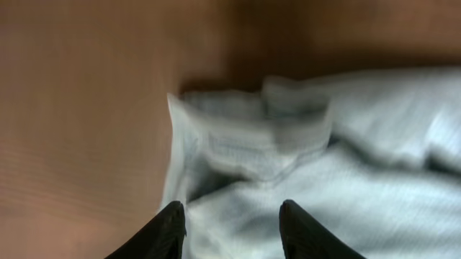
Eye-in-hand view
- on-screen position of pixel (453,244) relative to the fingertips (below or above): Below.
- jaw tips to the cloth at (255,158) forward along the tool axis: 7cm.
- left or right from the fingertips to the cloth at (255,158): Right.
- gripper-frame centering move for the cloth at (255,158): Right by 2cm, then down by 2cm.
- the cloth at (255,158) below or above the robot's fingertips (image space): Above.
